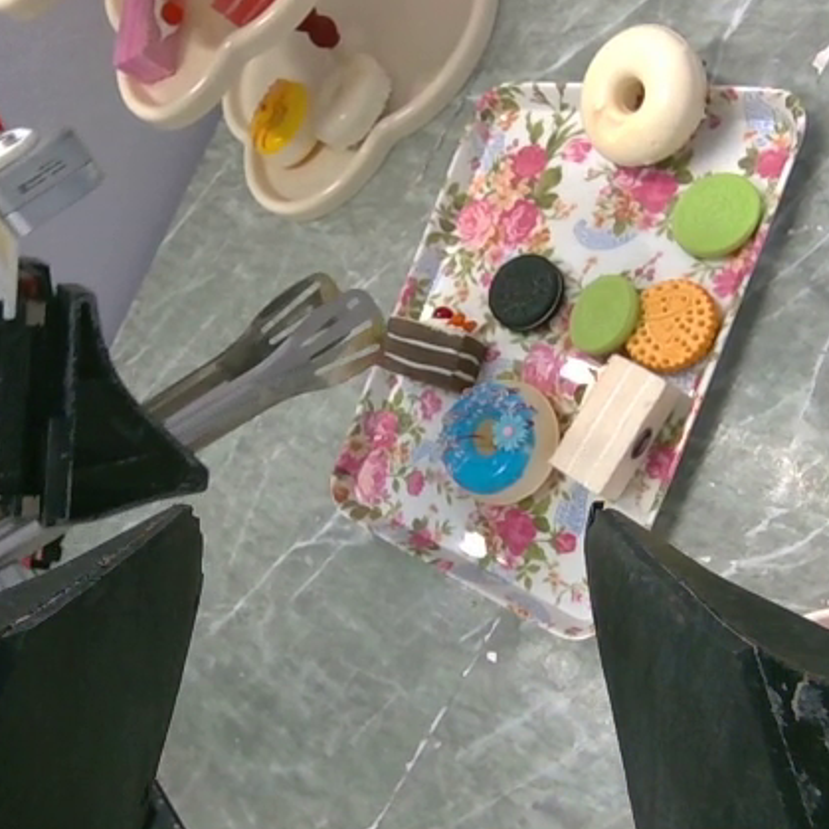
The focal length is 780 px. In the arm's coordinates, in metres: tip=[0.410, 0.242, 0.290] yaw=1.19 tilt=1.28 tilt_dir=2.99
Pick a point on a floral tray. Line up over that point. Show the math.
Floral tray: pixel (531, 188)
Spot straight below the gripper: (771, 618)
Error right in the image ≈ -0.102 m
Error up in the image ≈ 0.264 m
Image right, in the arm's axes = (cos(yaw), sin(yaw)) = (cos(1.19), sin(1.19)) = (0.372, 0.928)
Image up, in the arm's axes = (-sin(yaw), cos(yaw)) = (-0.928, 0.372)
Move = error right * image right + error up * image up = -0.102 * (0.372, 0.928) + 0.264 * (-0.928, 0.372) = (-0.283, 0.004) m
New position = tip + move = (0.410, 0.242) + (-0.283, 0.004) = (0.127, 0.246) m
Length of the move = sqrt((-0.283)^2 + 0.004^2) = 0.283 m
Lined up already (within 0.02 m)? 0.283 >= 0.02, so no
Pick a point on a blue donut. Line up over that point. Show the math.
Blue donut: pixel (491, 410)
Spot straight below the gripper: (771, 618)
Error right in the image ≈ -0.119 m
Error up in the image ≈ 0.114 m
Image right, in the arm's axes = (cos(yaw), sin(yaw)) = (cos(1.19), sin(1.19)) = (0.372, 0.928)
Image up, in the arm's axes = (-sin(yaw), cos(yaw)) = (-0.928, 0.372)
Move = error right * image right + error up * image up = -0.119 * (0.372, 0.928) + 0.114 * (-0.928, 0.372) = (-0.150, -0.068) m
New position = tip + move = (0.410, 0.242) + (-0.150, -0.068) = (0.260, 0.174) m
Length of the move = sqrt((-0.150)^2 + (-0.068)^2) = 0.165 m
Lined up already (within 0.02 m)? 0.165 >= 0.02, so no
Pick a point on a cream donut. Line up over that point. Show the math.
Cream donut: pixel (645, 86)
Spot straight below the gripper: (771, 618)
Error right in the image ≈ -0.011 m
Error up in the image ≈ 0.265 m
Image right, in the arm's axes = (cos(yaw), sin(yaw)) = (cos(1.19), sin(1.19)) = (0.372, 0.928)
Image up, in the arm's axes = (-sin(yaw), cos(yaw)) = (-0.928, 0.372)
Move = error right * image right + error up * image up = -0.011 * (0.372, 0.928) + 0.265 * (-0.928, 0.372) = (-0.250, 0.088) m
New position = tip + move = (0.410, 0.242) + (-0.250, 0.088) = (0.160, 0.330) m
Length of the move = sqrt((-0.250)^2 + 0.088^2) = 0.265 m
Lined up already (within 0.02 m)? 0.265 >= 0.02, so no
